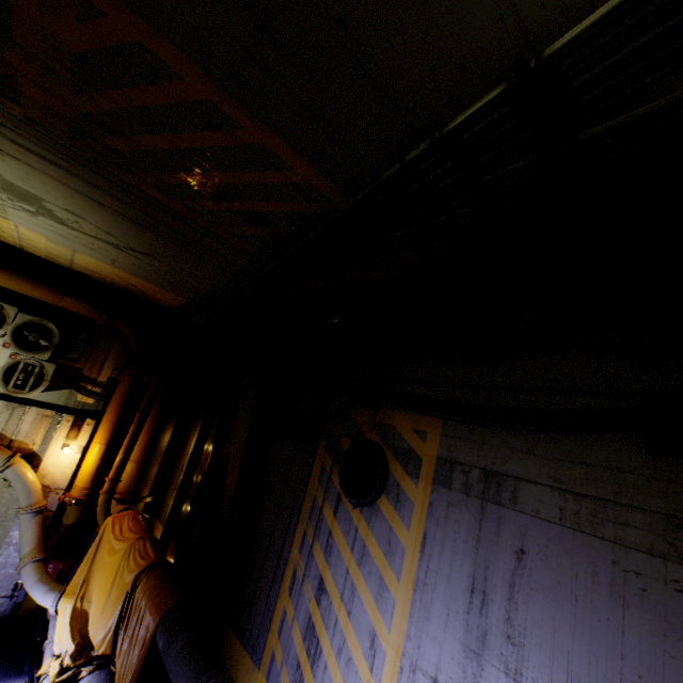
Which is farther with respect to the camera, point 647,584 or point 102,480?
point 102,480

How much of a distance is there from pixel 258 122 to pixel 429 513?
397 cm

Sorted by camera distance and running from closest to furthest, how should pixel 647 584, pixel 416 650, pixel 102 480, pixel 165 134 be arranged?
pixel 647 584 < pixel 165 134 < pixel 416 650 < pixel 102 480

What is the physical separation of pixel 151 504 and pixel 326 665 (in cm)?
717

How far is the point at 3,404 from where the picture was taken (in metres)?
7.14

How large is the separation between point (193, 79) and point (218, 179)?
103 centimetres

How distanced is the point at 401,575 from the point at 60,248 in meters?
8.05

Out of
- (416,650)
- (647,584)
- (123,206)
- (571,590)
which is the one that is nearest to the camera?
(647,584)

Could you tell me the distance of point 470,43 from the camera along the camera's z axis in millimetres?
1756

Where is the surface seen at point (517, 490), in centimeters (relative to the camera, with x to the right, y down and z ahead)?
(160, 136, 312)

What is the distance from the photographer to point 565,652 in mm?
2508

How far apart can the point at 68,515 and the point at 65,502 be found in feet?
1.16

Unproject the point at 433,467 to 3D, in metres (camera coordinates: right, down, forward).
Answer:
(1.03, 1.41, 3.80)

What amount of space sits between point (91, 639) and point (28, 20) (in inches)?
324

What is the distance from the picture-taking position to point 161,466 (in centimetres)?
927

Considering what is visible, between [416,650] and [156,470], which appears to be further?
[156,470]

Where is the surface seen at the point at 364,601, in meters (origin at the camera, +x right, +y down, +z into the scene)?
(0.26, 2.90, 3.81)

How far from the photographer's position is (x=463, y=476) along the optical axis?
11.6ft

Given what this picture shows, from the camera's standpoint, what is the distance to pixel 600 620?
2.44m

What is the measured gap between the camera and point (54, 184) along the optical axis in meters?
4.28

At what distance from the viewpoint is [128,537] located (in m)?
6.46

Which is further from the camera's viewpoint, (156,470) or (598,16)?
(156,470)

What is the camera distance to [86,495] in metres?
7.67
